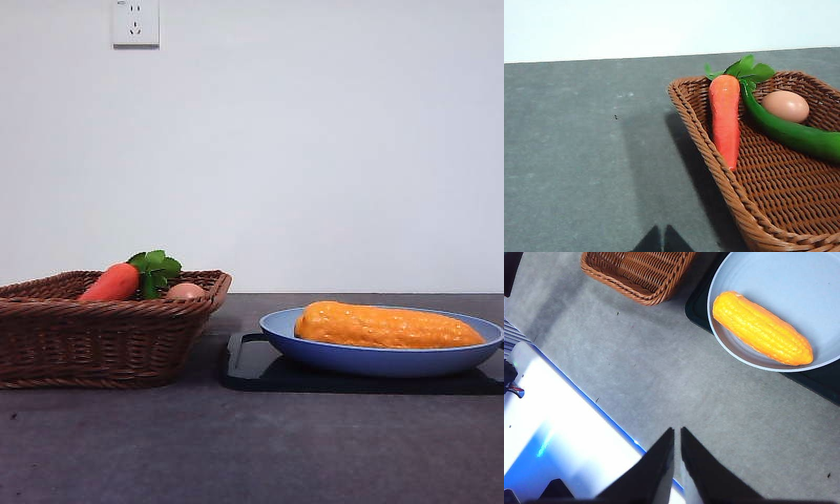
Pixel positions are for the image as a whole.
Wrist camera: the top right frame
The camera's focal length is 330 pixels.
the egg at (786, 107) real-world length: 5.5 cm
the green pepper at (802, 136) distance from the egg at (786, 107): 5.8 cm
distance from camera to the carrot at (726, 119): 36.2 cm
